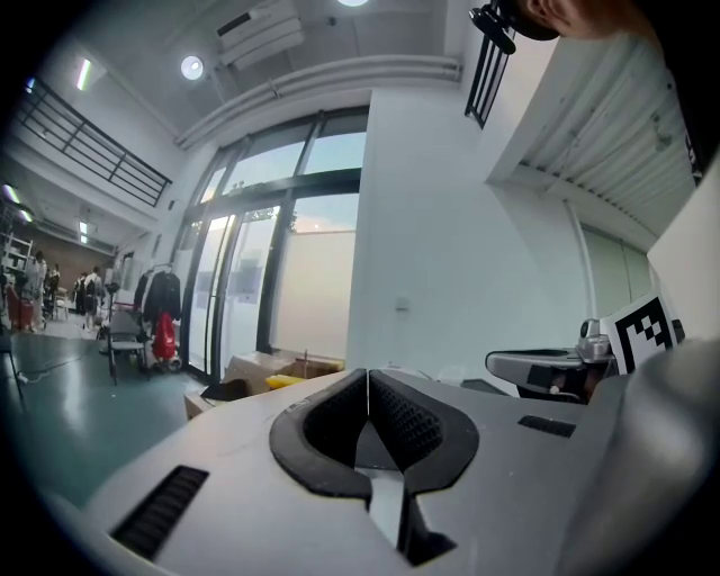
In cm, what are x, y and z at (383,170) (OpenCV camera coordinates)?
(17.0, -104.3, 139.0)

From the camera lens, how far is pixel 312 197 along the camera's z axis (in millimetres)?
1872

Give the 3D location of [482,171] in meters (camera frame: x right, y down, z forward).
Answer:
(1.130, -1.083, 1.269)

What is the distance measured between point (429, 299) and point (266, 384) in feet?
4.150

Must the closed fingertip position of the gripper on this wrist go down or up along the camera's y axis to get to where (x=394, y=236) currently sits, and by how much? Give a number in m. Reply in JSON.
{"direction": "up", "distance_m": 0.410}

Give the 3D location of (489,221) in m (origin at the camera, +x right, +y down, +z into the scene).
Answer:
(1.035, -0.520, 1.175)

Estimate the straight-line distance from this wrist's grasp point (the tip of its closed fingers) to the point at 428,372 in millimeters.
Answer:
1171

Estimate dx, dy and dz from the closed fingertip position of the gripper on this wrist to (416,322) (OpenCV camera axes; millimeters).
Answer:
(350, 210, 1011)

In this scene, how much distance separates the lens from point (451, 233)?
1198 mm

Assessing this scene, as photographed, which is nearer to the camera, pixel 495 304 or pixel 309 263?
pixel 495 304

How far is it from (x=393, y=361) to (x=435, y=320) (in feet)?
1.341

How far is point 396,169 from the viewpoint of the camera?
1.374 m

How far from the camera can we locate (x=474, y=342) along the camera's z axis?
40.86 inches

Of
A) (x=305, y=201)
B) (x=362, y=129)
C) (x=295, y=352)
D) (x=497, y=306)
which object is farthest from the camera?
(x=362, y=129)

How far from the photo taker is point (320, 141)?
2.158 m

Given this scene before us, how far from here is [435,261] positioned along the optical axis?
1.177 meters

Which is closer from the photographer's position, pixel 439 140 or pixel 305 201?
pixel 439 140

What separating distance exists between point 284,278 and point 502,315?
6.517 feet

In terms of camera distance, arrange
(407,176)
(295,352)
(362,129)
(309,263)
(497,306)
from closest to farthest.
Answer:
(497,306) → (407,176) → (295,352) → (309,263) → (362,129)

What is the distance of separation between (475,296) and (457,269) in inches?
9.24

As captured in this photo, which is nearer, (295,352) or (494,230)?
(494,230)

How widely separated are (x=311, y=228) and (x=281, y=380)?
4.896 ft

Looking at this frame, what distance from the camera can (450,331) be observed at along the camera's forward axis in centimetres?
107.7

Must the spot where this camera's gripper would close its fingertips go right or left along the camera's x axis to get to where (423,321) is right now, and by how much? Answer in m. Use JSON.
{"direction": "right", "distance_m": 0.396}

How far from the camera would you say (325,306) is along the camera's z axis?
5.106ft

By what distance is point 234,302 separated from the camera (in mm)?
1710

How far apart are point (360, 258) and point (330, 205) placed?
96.0cm
